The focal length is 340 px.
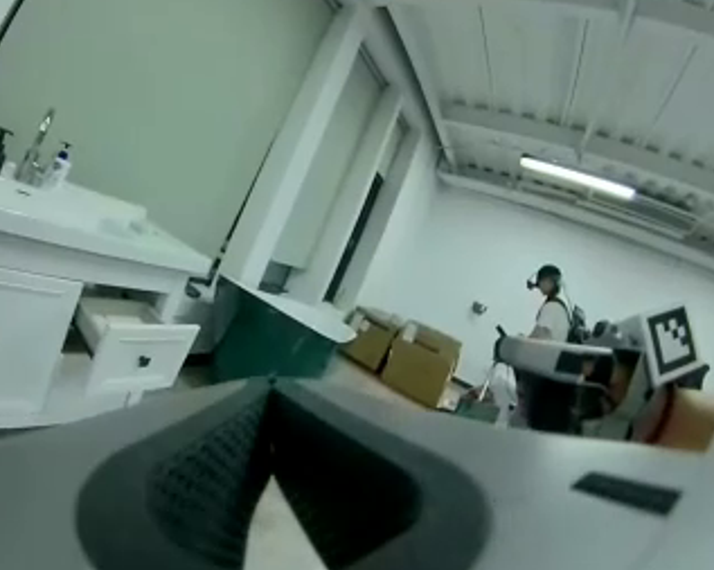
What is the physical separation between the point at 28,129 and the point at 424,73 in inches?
114.61

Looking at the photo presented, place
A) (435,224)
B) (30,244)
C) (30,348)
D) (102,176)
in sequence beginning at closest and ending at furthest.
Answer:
(30,244), (30,348), (102,176), (435,224)

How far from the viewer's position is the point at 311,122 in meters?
1.93

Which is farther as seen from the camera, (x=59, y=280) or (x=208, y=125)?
(x=208, y=125)

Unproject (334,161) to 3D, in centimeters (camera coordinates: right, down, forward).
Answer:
(-15.9, -99.4, 261.9)

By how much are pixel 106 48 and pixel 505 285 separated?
472.5cm

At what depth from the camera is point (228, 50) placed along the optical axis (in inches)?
53.51

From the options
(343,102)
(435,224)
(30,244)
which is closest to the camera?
(30,244)

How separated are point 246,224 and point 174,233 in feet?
1.58

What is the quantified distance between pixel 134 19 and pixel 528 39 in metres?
2.58

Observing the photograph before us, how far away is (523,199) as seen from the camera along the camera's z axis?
13.647 feet

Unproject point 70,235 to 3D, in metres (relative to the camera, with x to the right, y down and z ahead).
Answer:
(-0.630, -0.087, 0.581)

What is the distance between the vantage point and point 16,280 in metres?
0.53

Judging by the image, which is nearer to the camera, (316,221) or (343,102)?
(343,102)

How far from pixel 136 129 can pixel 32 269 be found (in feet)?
3.01

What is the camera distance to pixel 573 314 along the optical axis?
2.53 meters

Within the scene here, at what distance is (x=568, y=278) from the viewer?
426.1cm

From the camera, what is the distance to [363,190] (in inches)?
111.54

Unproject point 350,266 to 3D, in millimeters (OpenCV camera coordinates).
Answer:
(-69, -190, 3697)

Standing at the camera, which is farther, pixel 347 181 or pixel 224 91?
pixel 347 181

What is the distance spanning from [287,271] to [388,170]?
166.0 centimetres

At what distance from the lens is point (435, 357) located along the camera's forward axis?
322.1 centimetres

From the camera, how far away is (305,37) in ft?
5.79
